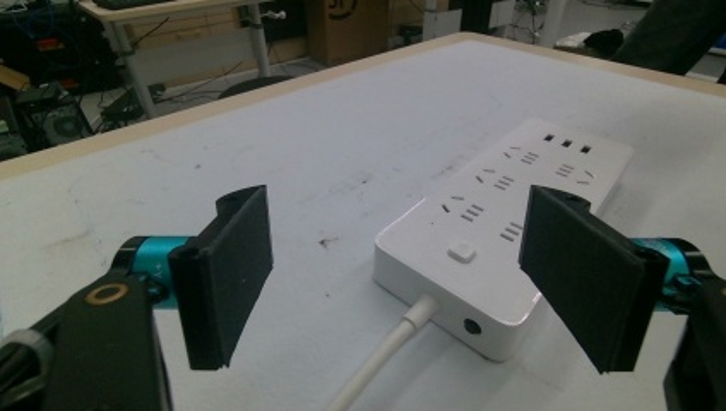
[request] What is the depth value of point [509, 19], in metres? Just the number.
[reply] 2.558
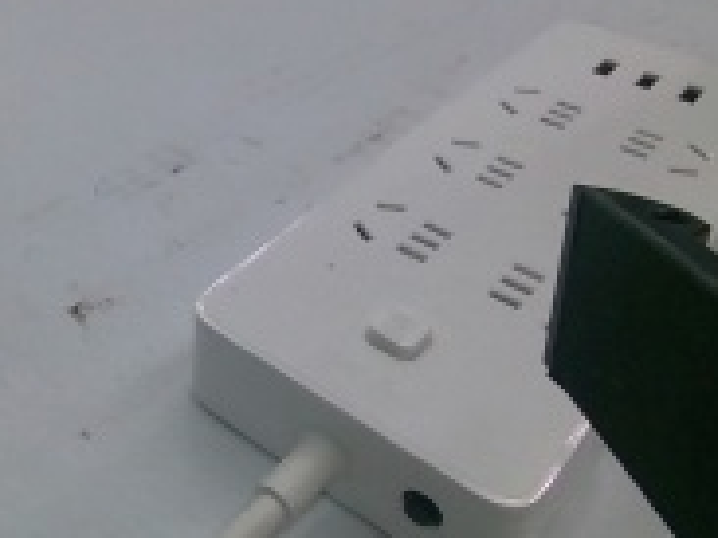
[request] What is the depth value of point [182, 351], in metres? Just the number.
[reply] 0.228
